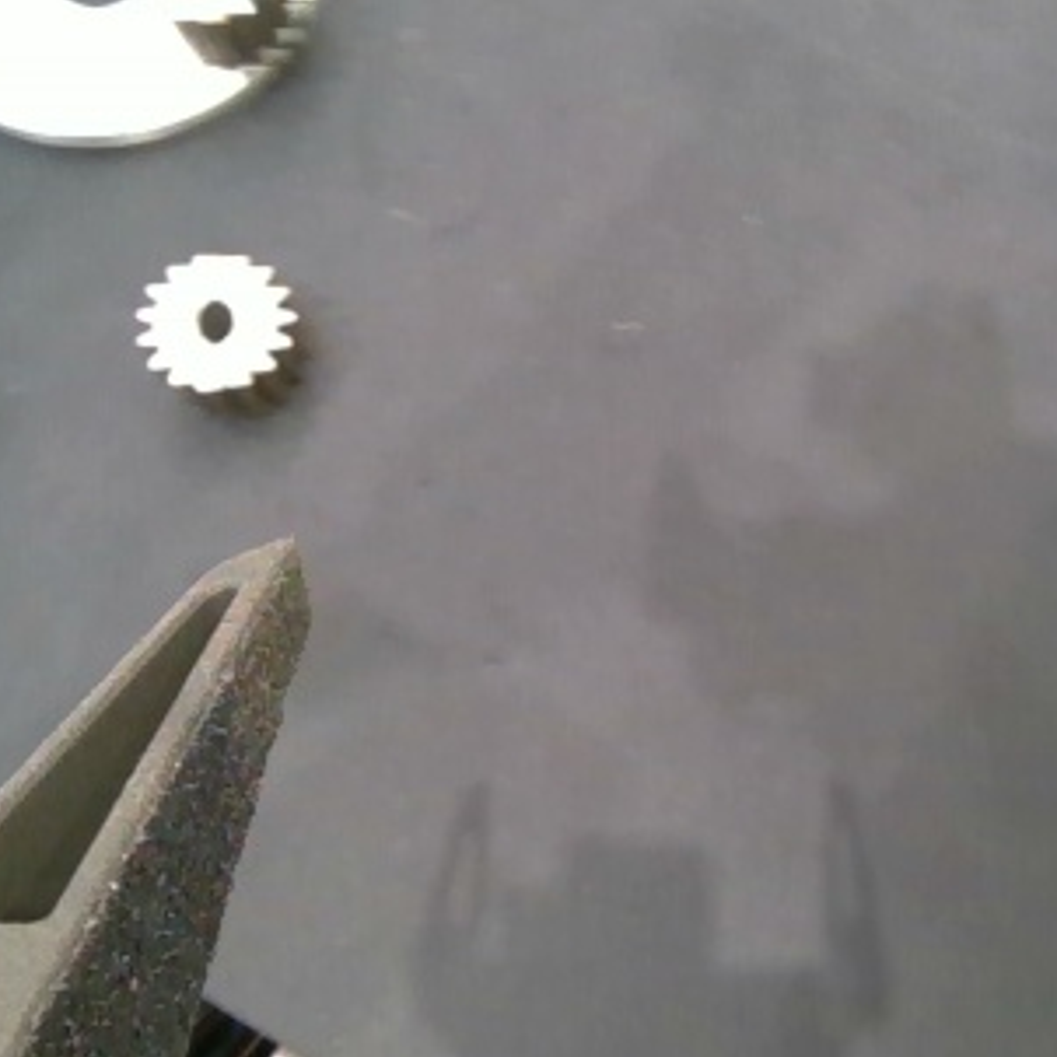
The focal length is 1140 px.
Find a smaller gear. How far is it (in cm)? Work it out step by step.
Location: (222, 316)
Edges: (148, 329), (292, 329)
Span in the image = 292 - 148 = 144 px
Real span: about 4.1 cm
Distance from the camera = focal length * real span / span in the image = 1140 * 4.1 / 144 = 32.5 cm
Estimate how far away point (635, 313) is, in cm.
35.2
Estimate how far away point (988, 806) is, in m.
0.33
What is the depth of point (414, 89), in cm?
36.2
